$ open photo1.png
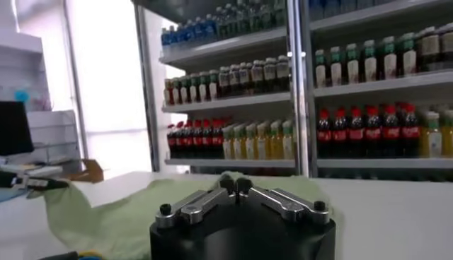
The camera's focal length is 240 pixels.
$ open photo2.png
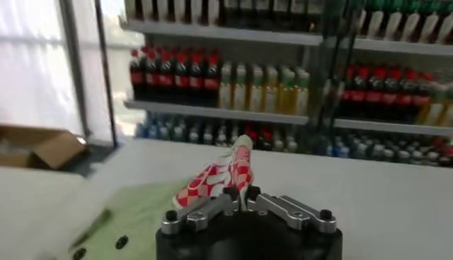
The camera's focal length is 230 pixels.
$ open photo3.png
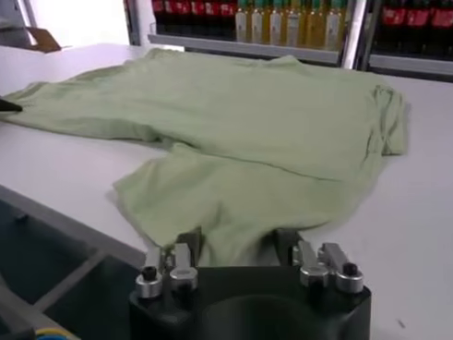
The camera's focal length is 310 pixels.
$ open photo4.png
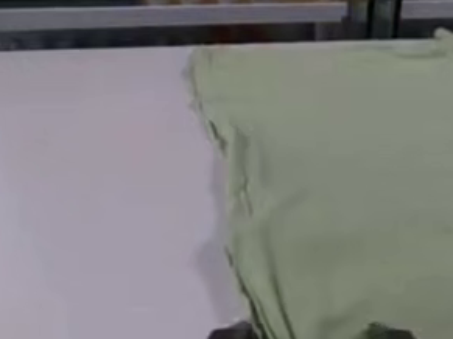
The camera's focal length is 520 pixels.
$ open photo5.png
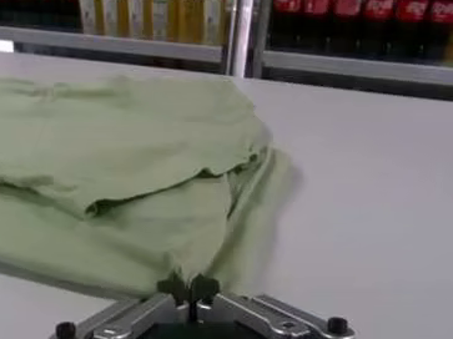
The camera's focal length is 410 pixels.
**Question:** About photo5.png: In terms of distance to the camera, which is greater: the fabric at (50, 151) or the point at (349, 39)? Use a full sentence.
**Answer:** Of the pair the fabric at (50, 151) and the point at (349, 39), the one farther out is the point at (349, 39).

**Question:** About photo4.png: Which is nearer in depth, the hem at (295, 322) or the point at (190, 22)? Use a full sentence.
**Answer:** Of the point at (190, 22) and the hem at (295, 322), the one nearer the lens is the hem at (295, 322).

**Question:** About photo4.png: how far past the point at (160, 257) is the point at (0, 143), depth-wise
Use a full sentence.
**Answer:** The distance from the camera to the point at (0, 143) minus the distance to the point at (160, 257) comes out to 0.13 m.

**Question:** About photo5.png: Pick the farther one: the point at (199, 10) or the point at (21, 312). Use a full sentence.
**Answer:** Of the point at (199, 10) and the point at (21, 312), the one farther from the camera is the point at (199, 10).

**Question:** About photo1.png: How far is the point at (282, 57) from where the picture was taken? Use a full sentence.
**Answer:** In camera coordinates, the point at (282, 57) has a depth of 1.27 m.

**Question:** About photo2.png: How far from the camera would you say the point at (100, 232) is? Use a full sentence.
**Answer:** Measured from the camera, the point at (100, 232) is 0.34 m away.

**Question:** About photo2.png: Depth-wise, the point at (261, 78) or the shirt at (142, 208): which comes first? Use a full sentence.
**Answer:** Looking at the point at (261, 78) and the shirt at (142, 208), the camera sits closer to the shirt at (142, 208).

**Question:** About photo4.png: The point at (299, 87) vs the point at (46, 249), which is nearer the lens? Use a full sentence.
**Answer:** Looking at the point at (299, 87) and the point at (46, 249), what sits nearer the lens is the point at (46, 249).

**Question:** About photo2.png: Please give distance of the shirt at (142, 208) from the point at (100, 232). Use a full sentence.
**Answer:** Between the shirt at (142, 208) and the point at (100, 232), the distance is 0.07 m.

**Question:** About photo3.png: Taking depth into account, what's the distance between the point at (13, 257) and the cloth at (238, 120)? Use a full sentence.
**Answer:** The distance from the point at (13, 257) to the cloth at (238, 120) is 1.22 m.

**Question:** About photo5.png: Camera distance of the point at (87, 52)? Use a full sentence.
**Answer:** The distance between the lens and the point at (87, 52) is 1.40 m.

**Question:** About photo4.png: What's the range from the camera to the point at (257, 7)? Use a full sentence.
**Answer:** The picture puts the point at (257, 7) at a depth of 1.10 m.

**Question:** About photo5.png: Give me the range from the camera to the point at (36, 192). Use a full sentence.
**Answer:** The scene depth at the point at (36, 192) is 0.31 m.

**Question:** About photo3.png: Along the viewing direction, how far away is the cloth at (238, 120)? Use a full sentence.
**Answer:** Seen from the camera, the cloth at (238, 120) lies at a depth of 0.39 m.

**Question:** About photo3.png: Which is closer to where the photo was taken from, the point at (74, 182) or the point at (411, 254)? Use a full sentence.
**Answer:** Weighing the point at (74, 182) against the point at (411, 254) for camera distance, the nearer is the point at (411, 254).

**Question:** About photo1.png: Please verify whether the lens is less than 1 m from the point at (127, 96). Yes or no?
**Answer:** No.

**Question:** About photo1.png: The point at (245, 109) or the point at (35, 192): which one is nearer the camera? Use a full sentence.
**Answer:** Measured from the camera, the closer of the point at (245, 109) and the point at (35, 192) is the point at (35, 192).

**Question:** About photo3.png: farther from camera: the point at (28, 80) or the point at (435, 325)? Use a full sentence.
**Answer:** Of the point at (28, 80) and the point at (435, 325), the camera is farther from the point at (28, 80).

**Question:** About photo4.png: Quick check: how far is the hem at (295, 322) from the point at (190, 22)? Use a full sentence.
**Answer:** In the real scene, the hem at (295, 322) and the point at (190, 22) are separated by 0.96 m, point to point.

